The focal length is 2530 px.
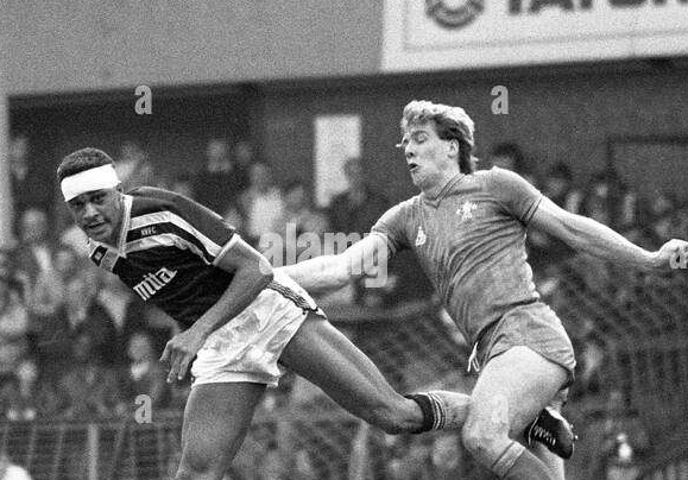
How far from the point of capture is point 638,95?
24463 millimetres

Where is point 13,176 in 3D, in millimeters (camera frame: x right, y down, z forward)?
(-3105, -597, 23814)

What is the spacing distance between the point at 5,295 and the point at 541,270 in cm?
444

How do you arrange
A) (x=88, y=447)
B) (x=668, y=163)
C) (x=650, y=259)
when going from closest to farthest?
(x=650, y=259)
(x=88, y=447)
(x=668, y=163)

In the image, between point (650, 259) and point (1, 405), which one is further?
point (1, 405)

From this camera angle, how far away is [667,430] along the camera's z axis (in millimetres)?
19269

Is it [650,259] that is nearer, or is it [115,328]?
[650,259]

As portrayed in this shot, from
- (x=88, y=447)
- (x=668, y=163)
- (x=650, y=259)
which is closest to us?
(x=650, y=259)

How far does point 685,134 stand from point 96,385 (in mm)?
6318

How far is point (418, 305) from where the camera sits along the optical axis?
21.3 m

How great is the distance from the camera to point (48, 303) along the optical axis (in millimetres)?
21239

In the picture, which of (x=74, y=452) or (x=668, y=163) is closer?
(x=74, y=452)

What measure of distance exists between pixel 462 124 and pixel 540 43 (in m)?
12.6

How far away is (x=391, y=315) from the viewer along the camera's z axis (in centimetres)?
2143

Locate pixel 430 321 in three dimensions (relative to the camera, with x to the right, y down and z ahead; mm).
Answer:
(703, 660, 20543)

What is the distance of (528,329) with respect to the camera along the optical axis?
11125mm

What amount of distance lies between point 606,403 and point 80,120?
370 inches

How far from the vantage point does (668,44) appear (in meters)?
23.4

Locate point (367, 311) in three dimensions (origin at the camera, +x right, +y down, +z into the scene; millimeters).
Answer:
(205, 619, 21822)

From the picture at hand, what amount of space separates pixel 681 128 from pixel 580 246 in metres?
13.5

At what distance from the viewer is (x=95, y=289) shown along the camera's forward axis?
21355 millimetres

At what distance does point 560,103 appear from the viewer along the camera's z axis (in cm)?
2463

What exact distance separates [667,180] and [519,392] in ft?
41.2
